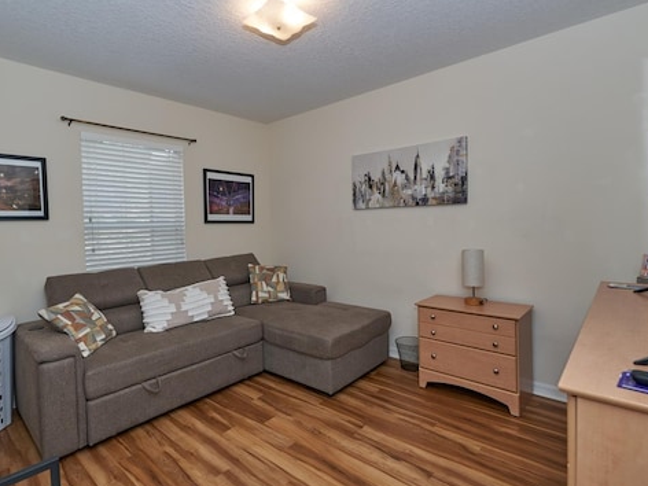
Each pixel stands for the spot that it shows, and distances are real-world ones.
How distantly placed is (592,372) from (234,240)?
3354mm

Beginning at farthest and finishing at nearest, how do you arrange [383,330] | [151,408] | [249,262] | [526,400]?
1. [249,262]
2. [383,330]
3. [526,400]
4. [151,408]

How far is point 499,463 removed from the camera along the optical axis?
201 cm

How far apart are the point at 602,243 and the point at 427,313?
114 centimetres

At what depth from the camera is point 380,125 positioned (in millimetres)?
3339

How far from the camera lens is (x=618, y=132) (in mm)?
2382

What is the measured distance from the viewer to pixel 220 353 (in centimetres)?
262

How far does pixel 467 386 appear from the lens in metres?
2.64

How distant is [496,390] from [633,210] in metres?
1.36

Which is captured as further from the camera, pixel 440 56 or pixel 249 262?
pixel 249 262

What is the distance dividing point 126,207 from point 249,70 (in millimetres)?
1585

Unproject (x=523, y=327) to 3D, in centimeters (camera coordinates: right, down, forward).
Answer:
(127, 54, 255)

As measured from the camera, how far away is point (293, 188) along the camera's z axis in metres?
4.10

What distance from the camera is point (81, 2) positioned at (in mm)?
1723

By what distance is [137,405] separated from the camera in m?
2.15

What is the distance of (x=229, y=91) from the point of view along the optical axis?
3.13 metres

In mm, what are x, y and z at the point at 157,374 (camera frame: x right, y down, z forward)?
(-1067, 829, 2244)

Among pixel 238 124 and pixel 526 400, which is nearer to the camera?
pixel 526 400

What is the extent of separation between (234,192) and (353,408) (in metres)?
2.47

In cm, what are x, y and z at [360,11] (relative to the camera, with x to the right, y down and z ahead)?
(20, -131, 204)

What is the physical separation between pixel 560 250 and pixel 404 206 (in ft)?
3.72

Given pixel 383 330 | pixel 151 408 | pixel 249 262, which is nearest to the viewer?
pixel 151 408

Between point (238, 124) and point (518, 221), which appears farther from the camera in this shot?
point (238, 124)
